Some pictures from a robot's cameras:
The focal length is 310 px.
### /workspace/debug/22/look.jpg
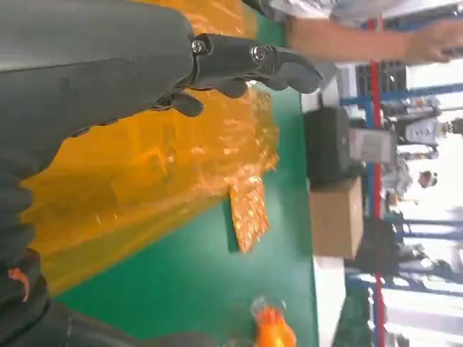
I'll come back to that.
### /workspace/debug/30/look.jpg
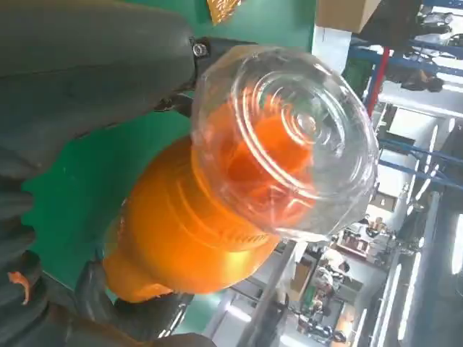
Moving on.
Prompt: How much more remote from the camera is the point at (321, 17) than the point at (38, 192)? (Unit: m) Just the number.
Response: 0.534

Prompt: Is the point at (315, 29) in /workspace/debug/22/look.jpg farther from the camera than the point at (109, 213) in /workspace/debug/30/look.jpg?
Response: yes

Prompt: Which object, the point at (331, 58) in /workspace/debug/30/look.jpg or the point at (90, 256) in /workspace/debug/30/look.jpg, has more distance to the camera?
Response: point at (331, 58) in /workspace/debug/30/look.jpg

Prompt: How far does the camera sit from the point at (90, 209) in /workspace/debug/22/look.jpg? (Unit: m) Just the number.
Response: 0.295

